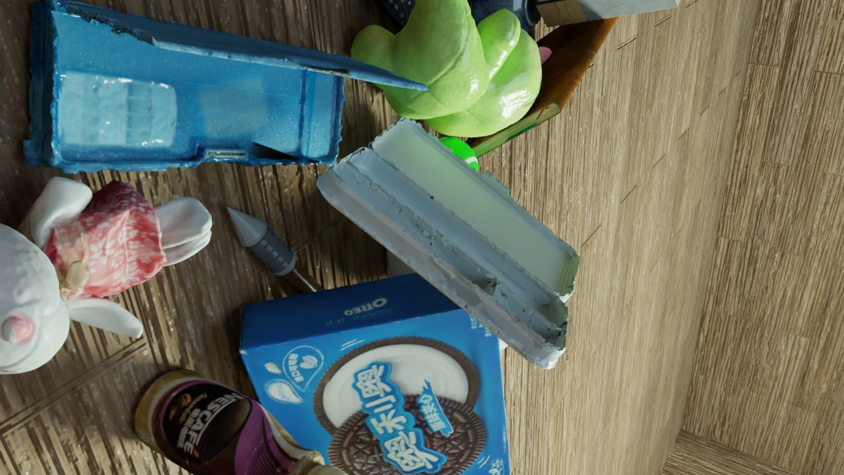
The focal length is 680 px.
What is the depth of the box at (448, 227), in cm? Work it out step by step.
Opposite edges: (330, 167), (564, 350)
True span ≈ 23.0 cm
Span in pixels = √((564 - 330)² + (350 - 167)²) = 297 px
Depth = focal length · true span / span in pixels = 680 · 23.0 / 297 = 52.7 cm
